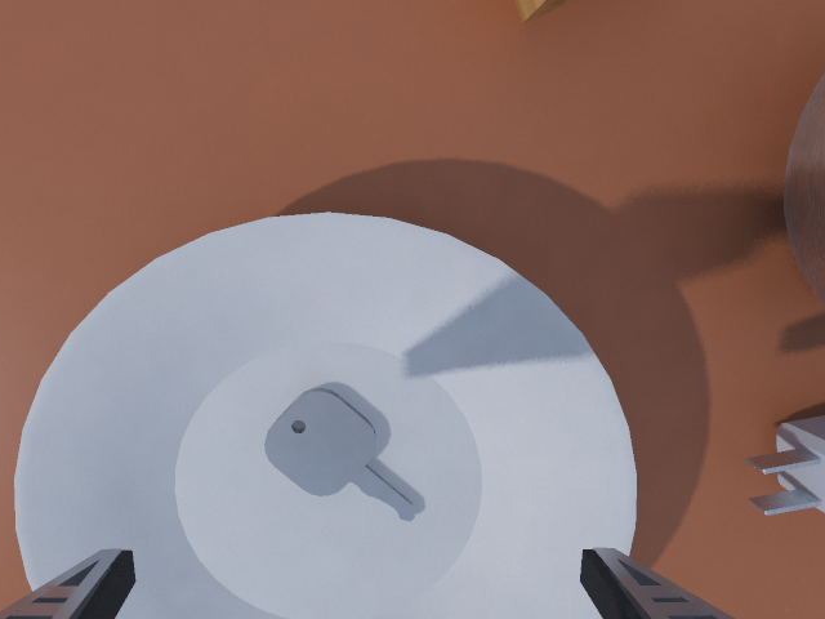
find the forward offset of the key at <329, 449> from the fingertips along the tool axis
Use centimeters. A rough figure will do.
4
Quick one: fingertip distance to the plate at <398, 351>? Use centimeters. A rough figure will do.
6
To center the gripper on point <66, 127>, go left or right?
left
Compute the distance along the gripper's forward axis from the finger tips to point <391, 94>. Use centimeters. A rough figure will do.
5
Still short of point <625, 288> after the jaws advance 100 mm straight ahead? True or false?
false
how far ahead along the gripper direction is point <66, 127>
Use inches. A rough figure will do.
2
